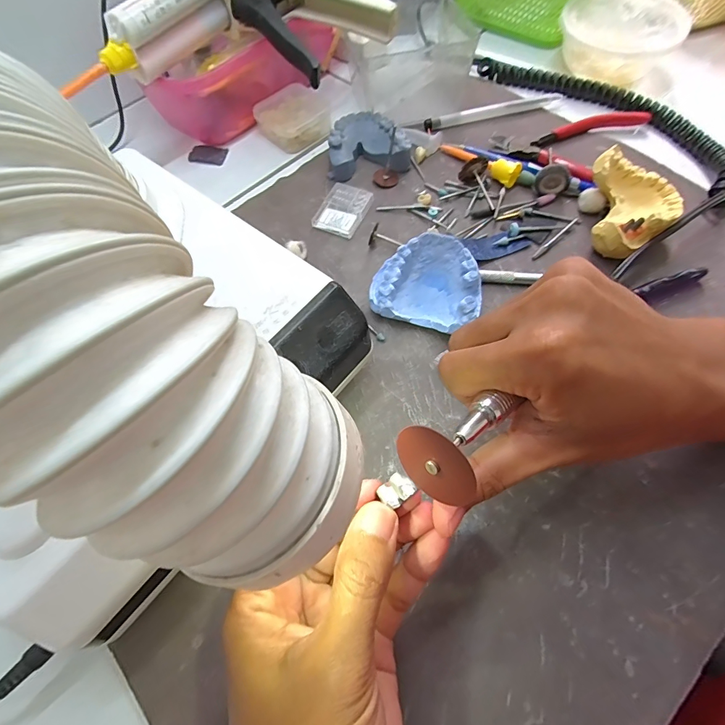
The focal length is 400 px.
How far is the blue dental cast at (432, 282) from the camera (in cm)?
25.6
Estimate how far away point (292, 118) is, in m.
0.345
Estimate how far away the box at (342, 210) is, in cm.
31.1
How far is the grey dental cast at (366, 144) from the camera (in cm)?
33.1
